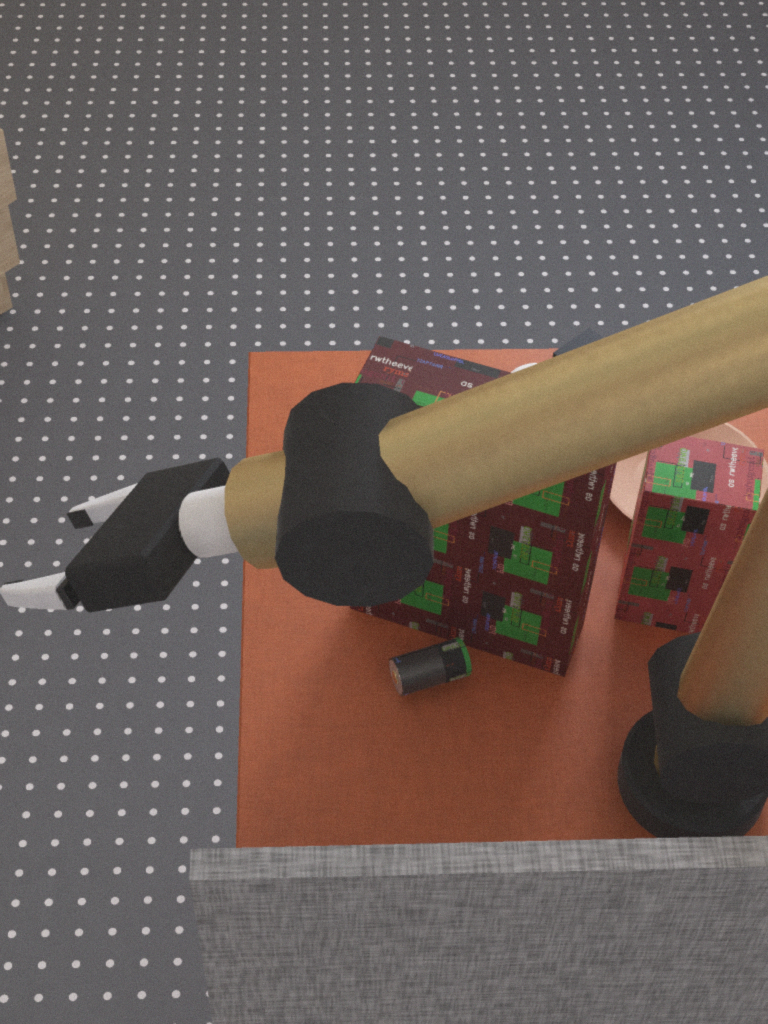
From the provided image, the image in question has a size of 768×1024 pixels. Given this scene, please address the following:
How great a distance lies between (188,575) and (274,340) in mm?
535

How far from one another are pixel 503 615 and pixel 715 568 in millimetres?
176

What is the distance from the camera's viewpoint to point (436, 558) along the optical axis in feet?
4.133

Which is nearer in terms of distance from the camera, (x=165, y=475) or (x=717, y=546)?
(x=165, y=475)

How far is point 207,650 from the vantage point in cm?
236.8

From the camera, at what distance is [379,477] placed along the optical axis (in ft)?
2.846

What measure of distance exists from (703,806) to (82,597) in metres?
0.523

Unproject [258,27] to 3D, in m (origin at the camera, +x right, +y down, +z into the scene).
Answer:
(-0.270, -1.044, 3.396)

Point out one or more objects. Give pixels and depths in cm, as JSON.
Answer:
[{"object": "box", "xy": [687, 531], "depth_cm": 124.9}]

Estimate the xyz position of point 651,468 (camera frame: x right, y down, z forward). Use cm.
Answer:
(21.0, -3.4, 123.9)

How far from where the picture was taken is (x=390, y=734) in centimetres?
127.9

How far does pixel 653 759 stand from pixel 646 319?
1724 mm

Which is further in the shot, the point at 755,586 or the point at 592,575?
the point at 592,575

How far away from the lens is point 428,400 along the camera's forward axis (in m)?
1.137

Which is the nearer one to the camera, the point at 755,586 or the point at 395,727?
the point at 755,586

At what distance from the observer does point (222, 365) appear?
2748mm

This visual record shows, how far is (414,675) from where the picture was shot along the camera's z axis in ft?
4.204

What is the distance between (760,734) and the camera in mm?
1125
